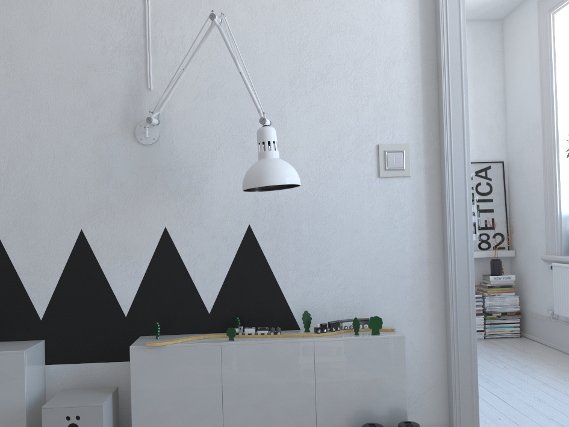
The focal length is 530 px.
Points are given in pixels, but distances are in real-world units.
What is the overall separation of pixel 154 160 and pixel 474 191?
371 centimetres

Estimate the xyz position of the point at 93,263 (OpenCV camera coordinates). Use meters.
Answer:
(-0.73, 0.19, 2.01)

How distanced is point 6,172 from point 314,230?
1184 millimetres

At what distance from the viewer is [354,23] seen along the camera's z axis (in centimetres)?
210

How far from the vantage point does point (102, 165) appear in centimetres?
203

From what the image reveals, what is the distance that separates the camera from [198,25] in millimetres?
2066

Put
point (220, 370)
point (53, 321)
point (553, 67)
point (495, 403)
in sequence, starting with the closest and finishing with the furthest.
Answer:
point (220, 370)
point (53, 321)
point (495, 403)
point (553, 67)

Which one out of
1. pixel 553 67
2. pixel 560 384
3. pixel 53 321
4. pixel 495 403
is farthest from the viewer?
pixel 553 67

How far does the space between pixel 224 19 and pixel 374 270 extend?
1128mm

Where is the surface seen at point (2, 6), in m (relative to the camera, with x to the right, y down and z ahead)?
(-1.06, -0.78, 2.02)

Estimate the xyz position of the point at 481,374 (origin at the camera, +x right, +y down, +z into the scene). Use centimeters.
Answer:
(133, 108, 359)

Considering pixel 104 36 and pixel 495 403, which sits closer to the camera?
pixel 104 36

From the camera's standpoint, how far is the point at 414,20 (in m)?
2.12

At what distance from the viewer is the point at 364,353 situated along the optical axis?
189cm

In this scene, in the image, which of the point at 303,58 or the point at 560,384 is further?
the point at 560,384

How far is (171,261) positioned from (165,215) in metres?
0.18

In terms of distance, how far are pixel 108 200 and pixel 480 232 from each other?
12.6 ft

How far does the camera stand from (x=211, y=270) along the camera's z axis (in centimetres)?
204

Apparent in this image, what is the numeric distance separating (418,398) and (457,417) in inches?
6.2

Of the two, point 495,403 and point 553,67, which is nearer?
point 495,403

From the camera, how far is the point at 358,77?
2.10m

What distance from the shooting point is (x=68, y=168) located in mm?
2020

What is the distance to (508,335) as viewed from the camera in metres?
4.69
